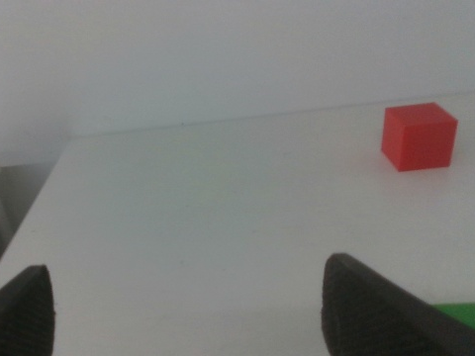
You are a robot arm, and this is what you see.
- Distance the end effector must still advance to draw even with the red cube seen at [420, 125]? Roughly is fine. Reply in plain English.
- About 34 centimeters along the axis.
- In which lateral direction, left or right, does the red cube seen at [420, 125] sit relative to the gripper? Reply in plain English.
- Right!
